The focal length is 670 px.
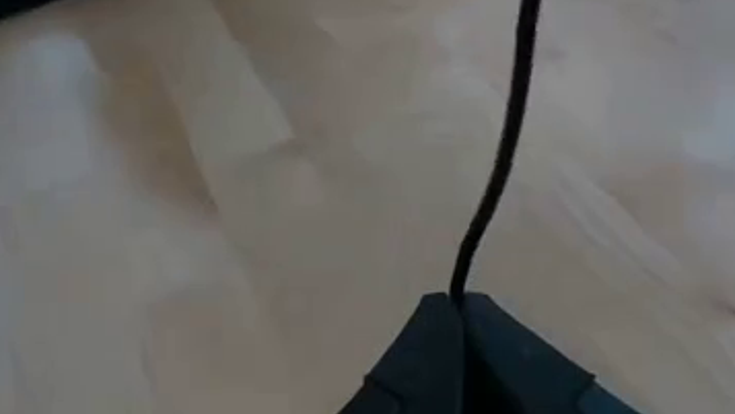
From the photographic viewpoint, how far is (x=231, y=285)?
0.244m

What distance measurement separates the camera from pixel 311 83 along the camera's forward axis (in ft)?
1.058

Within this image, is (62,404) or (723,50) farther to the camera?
(723,50)

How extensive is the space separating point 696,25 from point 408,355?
28.3 cm

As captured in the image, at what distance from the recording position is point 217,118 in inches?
12.44

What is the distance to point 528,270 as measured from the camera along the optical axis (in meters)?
0.225

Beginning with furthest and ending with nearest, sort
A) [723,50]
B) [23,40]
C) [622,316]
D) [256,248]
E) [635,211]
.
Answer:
1. [23,40]
2. [723,50]
3. [256,248]
4. [635,211]
5. [622,316]

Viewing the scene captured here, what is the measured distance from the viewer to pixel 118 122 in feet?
1.078

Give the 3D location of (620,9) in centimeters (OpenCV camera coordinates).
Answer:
(12.3, -9.6, 32.0)

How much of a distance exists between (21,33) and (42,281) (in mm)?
216

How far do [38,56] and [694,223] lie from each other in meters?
0.354

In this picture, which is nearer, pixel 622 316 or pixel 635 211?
pixel 622 316

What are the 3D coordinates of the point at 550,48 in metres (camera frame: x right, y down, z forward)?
(0.086, -0.074, 0.309)

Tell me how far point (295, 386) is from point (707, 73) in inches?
8.33

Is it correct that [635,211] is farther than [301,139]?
No

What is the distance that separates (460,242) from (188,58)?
7.70 inches

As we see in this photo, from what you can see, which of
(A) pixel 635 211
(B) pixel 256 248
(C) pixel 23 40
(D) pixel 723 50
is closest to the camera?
(A) pixel 635 211

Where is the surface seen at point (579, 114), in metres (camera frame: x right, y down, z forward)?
(0.088, -0.038, 0.274)

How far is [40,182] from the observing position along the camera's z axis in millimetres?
307

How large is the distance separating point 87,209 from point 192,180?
4.6 cm

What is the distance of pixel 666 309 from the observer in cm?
20.5

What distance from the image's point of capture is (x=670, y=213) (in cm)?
23.1

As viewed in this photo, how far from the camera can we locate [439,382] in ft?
0.240
